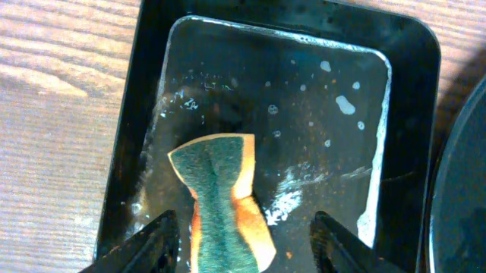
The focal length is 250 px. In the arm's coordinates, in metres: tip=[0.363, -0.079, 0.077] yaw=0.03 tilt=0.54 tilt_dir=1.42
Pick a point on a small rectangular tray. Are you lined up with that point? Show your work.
Small rectangular tray: at (289, 111)
Where the gripper would land: (234, 199)
Offset right in the image: about 0.043 m
Offset up in the image: about 0.060 m
Image right, in the arm's axes = (cos(yaw), sin(yaw)) = (cos(0.03), sin(0.03)) = (1.000, 0.030)
Image up, in the arm's axes = (-sin(yaw), cos(yaw)) = (-0.030, 1.000)
Move = offset right * image right + offset up * image up = 0.043 * (1.000, 0.030) + 0.060 * (-0.030, 1.000) = (0.041, 0.061) m
Target = tip + move = (0.363, -0.079) + (0.041, 0.061) = (0.404, -0.018) m
Distance to move = sqrt(0.041^2 + 0.061^2) = 0.073 m
Lined up (within 0.02 m)? 0.073 >= 0.02, so no
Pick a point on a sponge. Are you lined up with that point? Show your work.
Sponge: at (213, 160)
Where the gripper would land: (234, 199)
Offset right in the image: about -0.012 m
Offset up in the image: about 0.023 m
Image right, in the arm's axes = (cos(yaw), sin(yaw)) = (cos(0.03), sin(0.03)) = (1.000, 0.030)
Image up, in the arm's axes = (-sin(yaw), cos(yaw)) = (-0.030, 1.000)
Move = offset right * image right + offset up * image up = -0.012 * (1.000, 0.030) + 0.023 * (-0.030, 1.000) = (-0.013, 0.023) m
Target = tip + move = (0.363, -0.079) + (-0.013, 0.023) = (0.350, -0.056) m
Distance to move = sqrt((-0.013)^2 + 0.023^2) = 0.026 m
Lined up (within 0.02 m)? 0.026 >= 0.02, so no
